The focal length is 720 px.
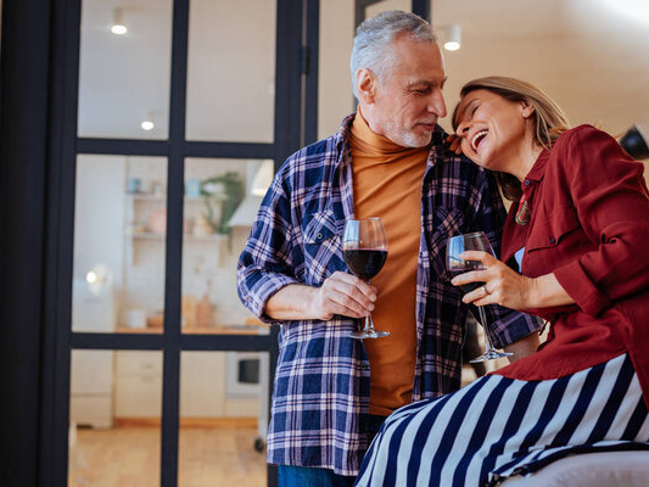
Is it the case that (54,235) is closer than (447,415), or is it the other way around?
(447,415)

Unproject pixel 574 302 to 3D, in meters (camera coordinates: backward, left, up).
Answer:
(-1.27, -0.44, -0.10)

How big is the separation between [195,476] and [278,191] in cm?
106

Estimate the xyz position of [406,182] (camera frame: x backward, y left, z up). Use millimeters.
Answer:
(-1763, -200, 151)

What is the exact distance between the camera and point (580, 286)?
3.99 feet

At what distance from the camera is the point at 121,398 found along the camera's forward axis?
2.30 m

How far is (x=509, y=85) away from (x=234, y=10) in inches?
47.3

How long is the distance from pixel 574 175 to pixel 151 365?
1550 mm

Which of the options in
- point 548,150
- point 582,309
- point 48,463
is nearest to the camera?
point 582,309

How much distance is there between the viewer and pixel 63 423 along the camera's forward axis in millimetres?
2308

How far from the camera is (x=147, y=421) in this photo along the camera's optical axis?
2.32 meters

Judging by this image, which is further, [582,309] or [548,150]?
[548,150]

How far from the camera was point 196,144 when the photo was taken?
2390 millimetres

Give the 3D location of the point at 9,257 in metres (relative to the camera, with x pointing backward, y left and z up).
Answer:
(-2.30, 1.01, -0.04)

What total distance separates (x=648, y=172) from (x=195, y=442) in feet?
5.64

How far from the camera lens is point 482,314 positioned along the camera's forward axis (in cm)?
148

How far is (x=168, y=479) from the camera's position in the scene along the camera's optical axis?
232 cm

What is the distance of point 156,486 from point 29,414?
18.3 inches

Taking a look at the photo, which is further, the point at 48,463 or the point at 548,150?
the point at 48,463

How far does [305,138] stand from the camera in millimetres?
2392

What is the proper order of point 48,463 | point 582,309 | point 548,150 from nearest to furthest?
point 582,309 → point 548,150 → point 48,463

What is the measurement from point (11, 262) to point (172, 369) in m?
0.62

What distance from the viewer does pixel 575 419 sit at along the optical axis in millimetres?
1181
